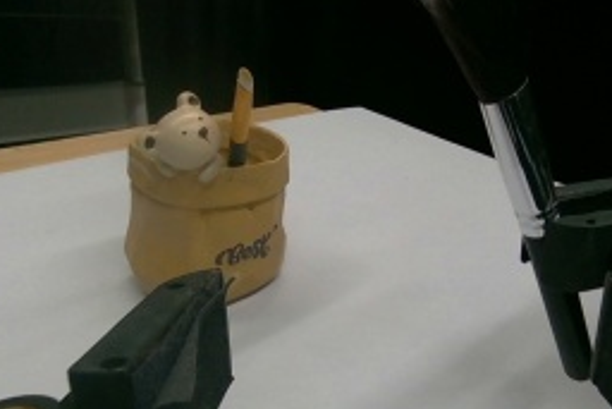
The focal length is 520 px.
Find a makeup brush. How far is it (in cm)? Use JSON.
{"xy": [472, 13], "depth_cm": 11.9}
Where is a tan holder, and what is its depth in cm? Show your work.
Position in the image: (204, 223)
Endpoints: (133, 210), (281, 215)
Span in pixels = √((281 - 133)² + (215 - 210)²) = 148 px
Physical span ≈ 7.1 cm
Depth = focal length · physical span / span in pixels = 520 · 7.1 / 148 = 24.9 cm
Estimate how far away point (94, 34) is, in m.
1.50
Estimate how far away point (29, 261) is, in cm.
28.7
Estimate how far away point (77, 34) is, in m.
1.48
